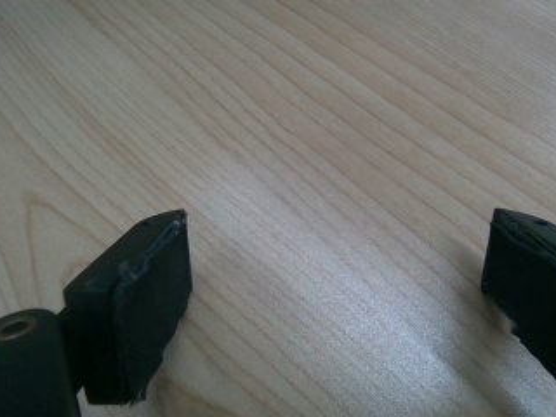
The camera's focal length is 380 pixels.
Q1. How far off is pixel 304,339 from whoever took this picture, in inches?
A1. Its depth is about 3.8 inches.

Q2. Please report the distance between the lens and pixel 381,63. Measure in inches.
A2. About 5.6 inches.

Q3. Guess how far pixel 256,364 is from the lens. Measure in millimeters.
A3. That's 94 millimeters.

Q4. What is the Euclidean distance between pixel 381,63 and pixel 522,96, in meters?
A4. Roughly 0.052 meters in a straight line.

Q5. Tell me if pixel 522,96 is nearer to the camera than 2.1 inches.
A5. No.

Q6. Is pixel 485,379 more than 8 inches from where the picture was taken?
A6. No.

